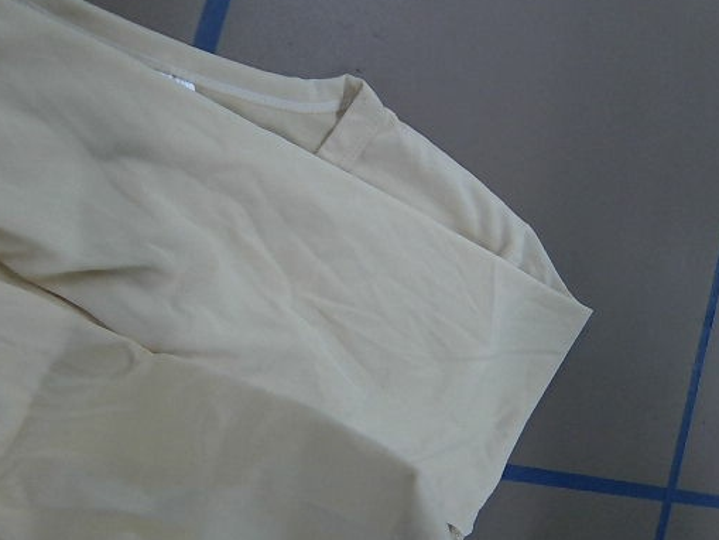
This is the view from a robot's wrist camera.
Q1. Could you estimate how far the point at column 360, row 109 is from the camera? Answer in centimeters. Round it.
A1. 32 cm

Q2. How far is the point at column 708, row 86 from me, looking through this camera? Answer in centimeters. Round it.
A2. 46 cm

Q3. What is the distance between the point at column 544, row 455 and the point at column 348, row 241, measured point to point? Answer in centimeters. Round it.
A3. 19 cm

Q4. Let me check the distance from the point at column 708, row 86 to the point at column 245, row 368. Answer in centimeters. Round it.
A4. 38 cm

Q5. Looking at this photo, what's the depth of the point at column 245, row 368? Answer in centimeters. Round it.
A5. 30 cm

Q6. distance from camera to the point at column 495, row 433? Answer in centimeters. Round it.
A6. 37 cm

Q7. From this vantage point, how far off is the point at column 102, row 369? Answer in centimeters. Round it.
A7. 27 cm

Q8. please estimate depth for the point at column 544, row 455
Answer in centimeters. Round it.
A8. 40 cm

